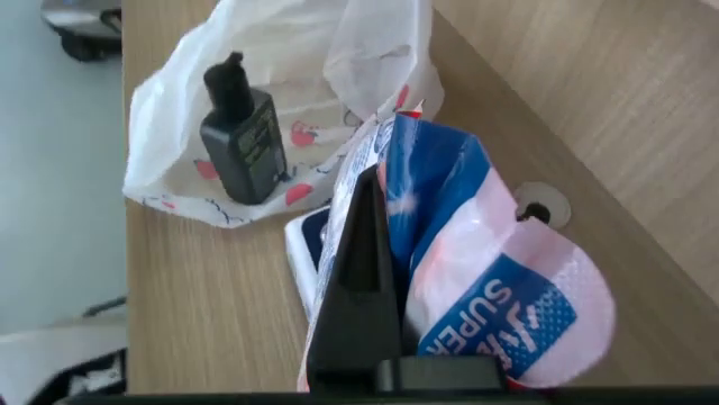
**Would you say pixel (294,223) or pixel (629,210) is farther from the camera?**
pixel (629,210)

**Would you say pixel (686,154) or pixel (393,51) is farther from the camera?**
pixel (393,51)

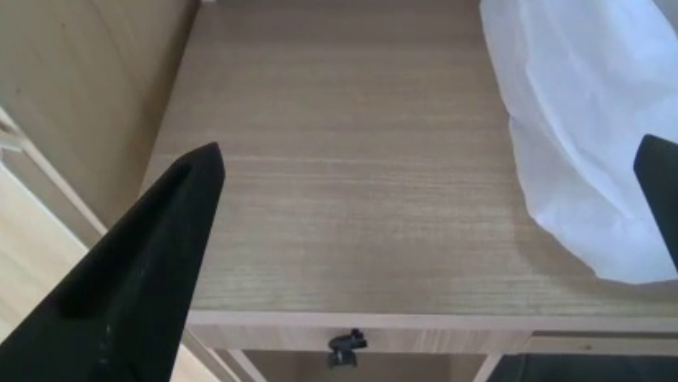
**Would you say pixel (125,376) or pixel (535,104) is farther from the camera?**
pixel (535,104)

**Would you say pixel (48,368) or pixel (97,18) is farther from the camera?**
pixel (97,18)

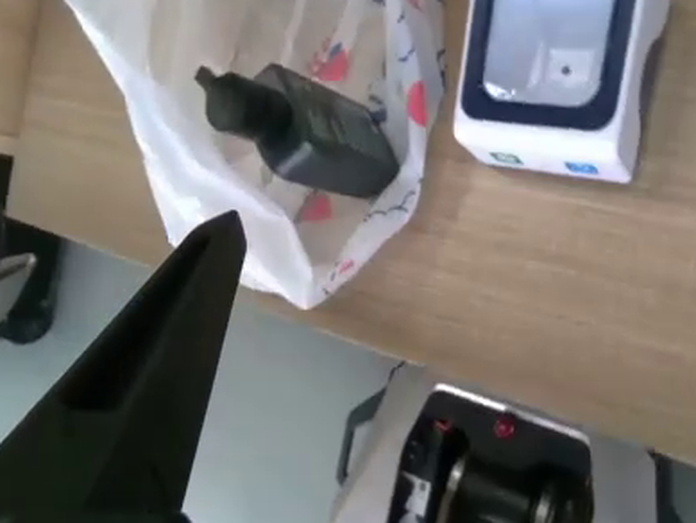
**Would you say pixel (677,278) or pixel (81,160) is farther from the camera?**
pixel (81,160)

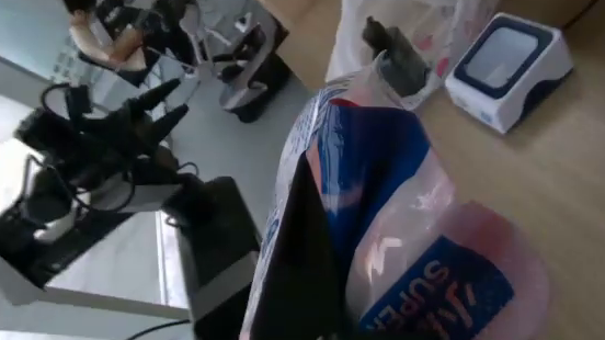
**Would you say pixel (61,229) or pixel (572,125) is farther from the camera?**
pixel (61,229)

